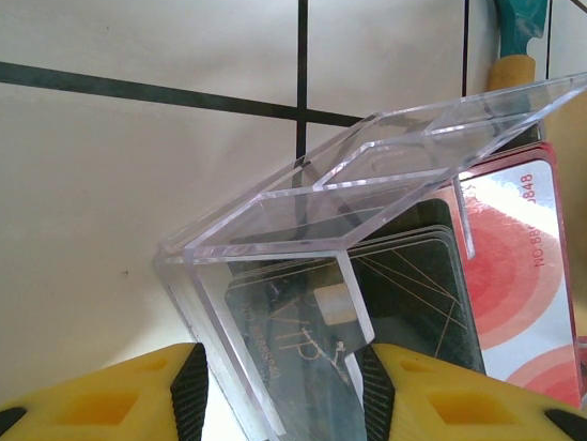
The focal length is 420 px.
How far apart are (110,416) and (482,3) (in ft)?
0.729

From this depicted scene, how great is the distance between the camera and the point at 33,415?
0.062 m

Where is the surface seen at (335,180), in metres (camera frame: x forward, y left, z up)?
(0.110, -0.011, 0.010)

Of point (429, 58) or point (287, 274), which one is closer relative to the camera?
point (287, 274)

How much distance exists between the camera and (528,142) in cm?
10.9

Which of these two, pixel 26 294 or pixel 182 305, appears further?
pixel 182 305

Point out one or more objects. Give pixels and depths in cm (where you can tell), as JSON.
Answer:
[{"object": "glossy red card", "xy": [514, 260], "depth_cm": 11.4}, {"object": "clear tray", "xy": [247, 223]}]

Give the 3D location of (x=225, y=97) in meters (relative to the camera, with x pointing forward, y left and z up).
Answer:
(0.112, 0.018, 0.033)

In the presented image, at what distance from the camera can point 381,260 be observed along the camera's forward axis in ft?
0.319

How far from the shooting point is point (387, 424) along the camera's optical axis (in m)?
0.076

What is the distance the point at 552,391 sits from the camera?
13.2 cm

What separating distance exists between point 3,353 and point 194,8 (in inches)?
3.53

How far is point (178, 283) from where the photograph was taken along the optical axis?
107 millimetres

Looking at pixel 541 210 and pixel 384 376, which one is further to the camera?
pixel 541 210

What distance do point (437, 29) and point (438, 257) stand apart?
123 millimetres

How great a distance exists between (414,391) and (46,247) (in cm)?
7.7

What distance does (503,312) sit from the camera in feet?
0.396

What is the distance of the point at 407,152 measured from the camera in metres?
0.109
